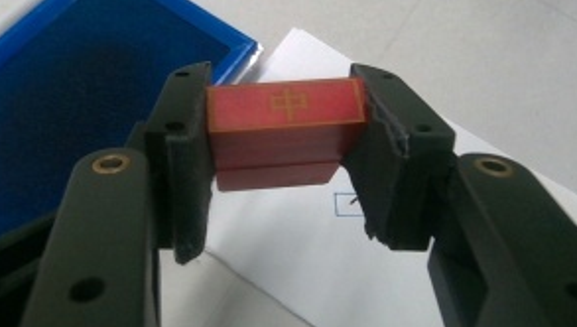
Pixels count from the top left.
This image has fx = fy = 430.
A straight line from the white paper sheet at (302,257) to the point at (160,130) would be 99 mm long.
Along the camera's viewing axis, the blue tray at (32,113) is 149 mm out.
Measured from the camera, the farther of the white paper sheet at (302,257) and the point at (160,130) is the white paper sheet at (302,257).
